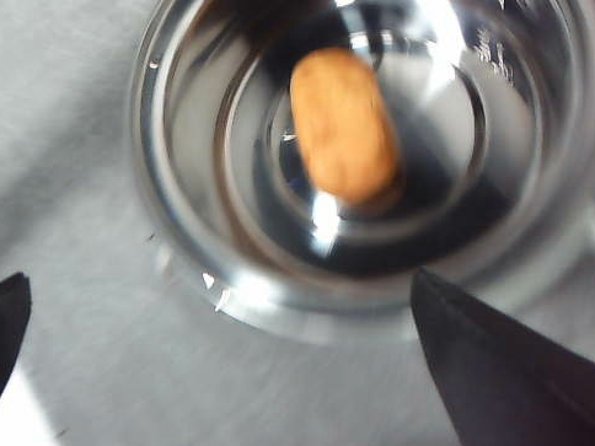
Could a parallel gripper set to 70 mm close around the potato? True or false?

True

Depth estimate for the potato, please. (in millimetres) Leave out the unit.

296

